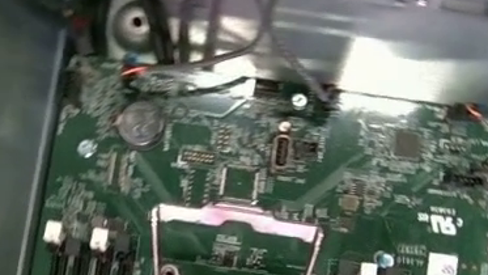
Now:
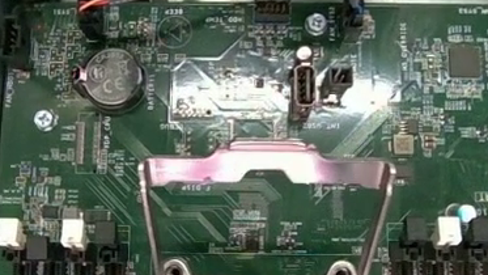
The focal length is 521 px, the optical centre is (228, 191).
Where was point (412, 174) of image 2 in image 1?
[353, 225]
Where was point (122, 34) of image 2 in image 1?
[151, 89]
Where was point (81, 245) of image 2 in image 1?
[104, 248]
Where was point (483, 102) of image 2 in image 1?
[416, 177]
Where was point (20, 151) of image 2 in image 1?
[65, 168]
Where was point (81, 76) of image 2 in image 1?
[118, 120]
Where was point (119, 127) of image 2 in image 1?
[141, 161]
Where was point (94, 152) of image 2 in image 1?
[120, 177]
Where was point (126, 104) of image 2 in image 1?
[148, 145]
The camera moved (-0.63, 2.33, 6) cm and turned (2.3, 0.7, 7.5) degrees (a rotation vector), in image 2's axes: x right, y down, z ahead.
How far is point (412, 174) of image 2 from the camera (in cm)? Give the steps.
Match in image 1: (353, 225)
Lens distortion: small
Corrected for the turn = (353, 225) rotated by (-2.3, -0.7, -7.5) degrees = (351, 230)
Shift in x = 351 - 412 = -61 px
Pixels from centre = 351 - 228 = 123 px
Depth = (focal length * move right - pixels from centre * move ahead) / shift = (521 * (-0.63) - 123 * 6) / (-61) = (-328.23 - 738) / (-61) = -1066.23 / (-61) = 17.5 cm
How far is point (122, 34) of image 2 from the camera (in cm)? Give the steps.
Match in image 1: (151, 89)
Lens distortion: small
Corrected for the turn = (151, 89) rotated by (-2.3, -0.7, -7.5) degrees = (134, 122)
Shift in y = 122 - 34 = 88 px
Pixels from centre = 122 - 191 = -69 px
Depth = (focal length * move down - pixels from centre * move ahead) / shift = (521 * 2.33 - (-69) * 6) / 88 = (1213.93 - (-414)) / 88 = 1627.93 / 88 = 18.5 cm
